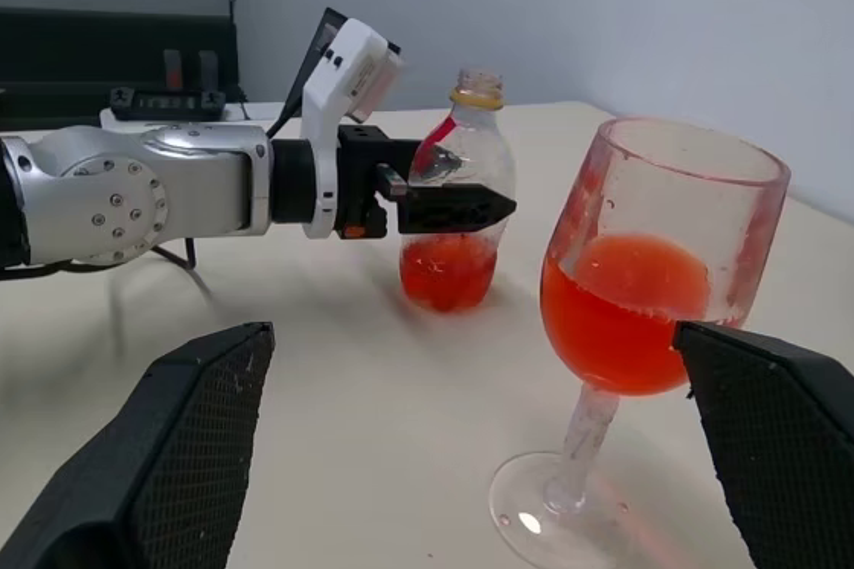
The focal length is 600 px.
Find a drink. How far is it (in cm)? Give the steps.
Location: (609, 319)
Opposite edges: (543, 314), (703, 314)
Size in the image = 703 - 543 = 160 px
Actual size ≈ 5.3 cm
Depth = focal length × actual size / size in the image = 600 × 5.3 / 160 = 19.9 cm
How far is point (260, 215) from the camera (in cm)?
33.4
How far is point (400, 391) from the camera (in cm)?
32.8
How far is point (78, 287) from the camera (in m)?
0.371
